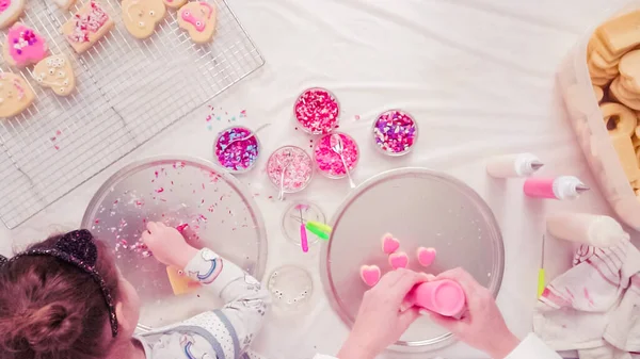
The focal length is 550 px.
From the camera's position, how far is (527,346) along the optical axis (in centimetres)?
94

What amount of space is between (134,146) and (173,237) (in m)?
0.22

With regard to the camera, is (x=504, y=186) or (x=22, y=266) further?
(x=504, y=186)

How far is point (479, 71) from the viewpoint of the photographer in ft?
4.04

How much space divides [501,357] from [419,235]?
0.30 metres

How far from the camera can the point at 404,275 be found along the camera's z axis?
966 millimetres

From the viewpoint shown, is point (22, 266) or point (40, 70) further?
point (40, 70)

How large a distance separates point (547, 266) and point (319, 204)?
528mm

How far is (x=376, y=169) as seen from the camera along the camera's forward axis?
1.20m

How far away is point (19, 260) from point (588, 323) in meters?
1.08

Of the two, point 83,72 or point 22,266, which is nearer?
point 22,266

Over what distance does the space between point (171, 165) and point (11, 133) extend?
34 centimetres

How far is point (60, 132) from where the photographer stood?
45.8 inches

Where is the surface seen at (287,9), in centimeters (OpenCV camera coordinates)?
(-7, -38, 121)

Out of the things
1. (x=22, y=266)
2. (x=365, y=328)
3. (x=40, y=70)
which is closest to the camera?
(x=22, y=266)

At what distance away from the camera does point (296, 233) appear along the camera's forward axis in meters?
1.19

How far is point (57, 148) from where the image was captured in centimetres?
116

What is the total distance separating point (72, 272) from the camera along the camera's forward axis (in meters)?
0.79

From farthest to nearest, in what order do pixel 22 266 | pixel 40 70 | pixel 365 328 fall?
pixel 40 70
pixel 365 328
pixel 22 266

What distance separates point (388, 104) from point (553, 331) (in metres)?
0.61

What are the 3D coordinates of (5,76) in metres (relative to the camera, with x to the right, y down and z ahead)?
(-0.64, -0.21, 1.11)

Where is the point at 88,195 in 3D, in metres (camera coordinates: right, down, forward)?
(-0.50, 0.03, 1.17)

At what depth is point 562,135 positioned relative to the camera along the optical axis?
4.05 ft
